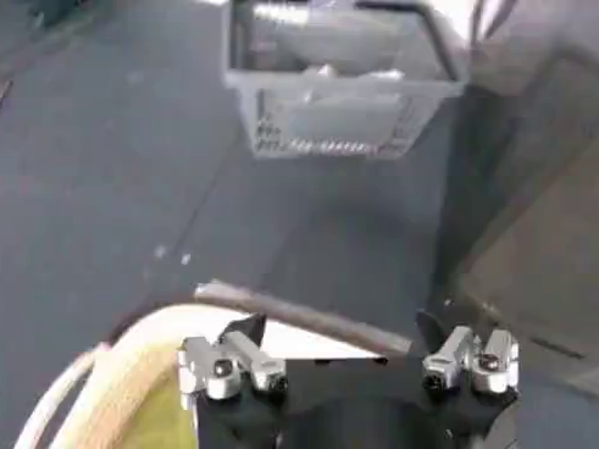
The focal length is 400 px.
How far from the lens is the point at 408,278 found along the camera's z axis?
0.67 m

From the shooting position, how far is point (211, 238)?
2.190 feet

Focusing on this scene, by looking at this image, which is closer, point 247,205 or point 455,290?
point 455,290

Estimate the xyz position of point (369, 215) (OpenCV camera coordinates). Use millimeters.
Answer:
(129, -17, 737)

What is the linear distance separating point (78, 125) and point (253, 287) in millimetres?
474

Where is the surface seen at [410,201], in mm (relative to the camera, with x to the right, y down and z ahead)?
(215, -43, 766)

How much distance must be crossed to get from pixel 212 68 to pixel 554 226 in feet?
2.58

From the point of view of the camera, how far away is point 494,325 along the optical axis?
54.8 cm

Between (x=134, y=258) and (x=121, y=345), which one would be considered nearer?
(x=121, y=345)

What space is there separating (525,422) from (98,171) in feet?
2.63

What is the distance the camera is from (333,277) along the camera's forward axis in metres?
0.65

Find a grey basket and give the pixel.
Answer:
[333, 84]

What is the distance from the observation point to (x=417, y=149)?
0.86 meters

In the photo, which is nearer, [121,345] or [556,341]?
[121,345]

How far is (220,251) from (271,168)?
204 mm

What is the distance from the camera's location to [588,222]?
38.5 cm

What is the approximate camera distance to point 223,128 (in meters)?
0.82

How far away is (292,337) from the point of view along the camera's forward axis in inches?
16.06
